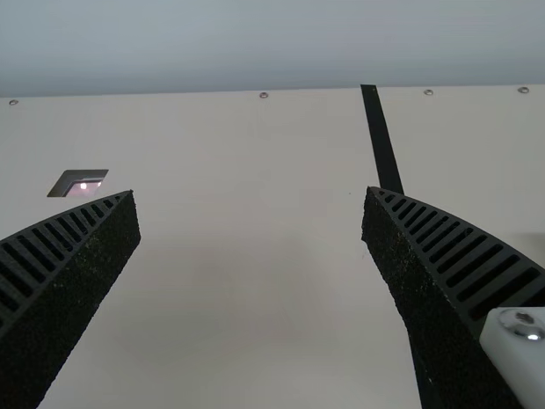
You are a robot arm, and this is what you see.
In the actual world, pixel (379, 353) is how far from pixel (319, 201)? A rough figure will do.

17 centimetres

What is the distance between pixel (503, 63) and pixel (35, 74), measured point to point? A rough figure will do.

82 centimetres

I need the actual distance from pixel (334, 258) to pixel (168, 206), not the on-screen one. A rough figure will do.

20 centimetres

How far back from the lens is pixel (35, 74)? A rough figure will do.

62 centimetres

